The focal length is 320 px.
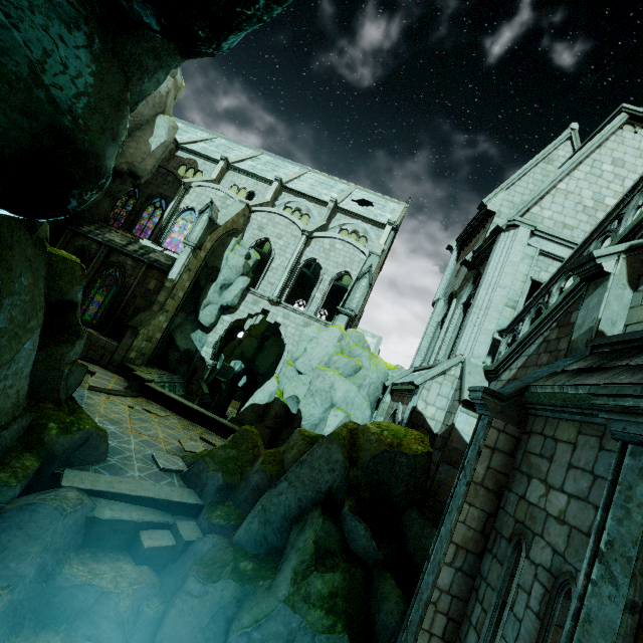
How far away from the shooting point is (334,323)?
2055cm

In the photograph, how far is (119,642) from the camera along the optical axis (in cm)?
653

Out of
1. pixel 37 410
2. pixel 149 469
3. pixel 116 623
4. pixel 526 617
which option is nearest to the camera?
pixel 526 617

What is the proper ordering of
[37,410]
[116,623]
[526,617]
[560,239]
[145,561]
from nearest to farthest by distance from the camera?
[526,617] → [116,623] → [145,561] → [37,410] → [560,239]

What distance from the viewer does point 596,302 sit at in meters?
6.07

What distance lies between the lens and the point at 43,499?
22.1ft

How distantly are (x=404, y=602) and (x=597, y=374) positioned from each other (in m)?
5.25

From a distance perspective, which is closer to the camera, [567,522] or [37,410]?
[567,522]

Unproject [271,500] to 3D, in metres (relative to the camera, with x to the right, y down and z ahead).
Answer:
(-1.23, 4.45, 7.98)

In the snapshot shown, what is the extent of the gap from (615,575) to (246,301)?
2506cm

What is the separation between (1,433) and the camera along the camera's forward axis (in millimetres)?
6594

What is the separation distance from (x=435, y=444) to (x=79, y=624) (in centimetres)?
946

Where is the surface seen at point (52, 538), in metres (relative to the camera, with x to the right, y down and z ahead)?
(-5.43, 4.37, 6.50)

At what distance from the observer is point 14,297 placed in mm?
6348

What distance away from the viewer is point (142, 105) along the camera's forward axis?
24.1m

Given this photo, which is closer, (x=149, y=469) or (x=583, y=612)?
(x=583, y=612)

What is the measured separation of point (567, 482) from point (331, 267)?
917 inches

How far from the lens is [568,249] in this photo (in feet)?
37.0

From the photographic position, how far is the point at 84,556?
7062 mm

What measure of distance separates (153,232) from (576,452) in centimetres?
3060

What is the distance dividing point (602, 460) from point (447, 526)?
2.78m

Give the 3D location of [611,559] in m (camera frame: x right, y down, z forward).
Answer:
(2.44, 2.00, 2.70)
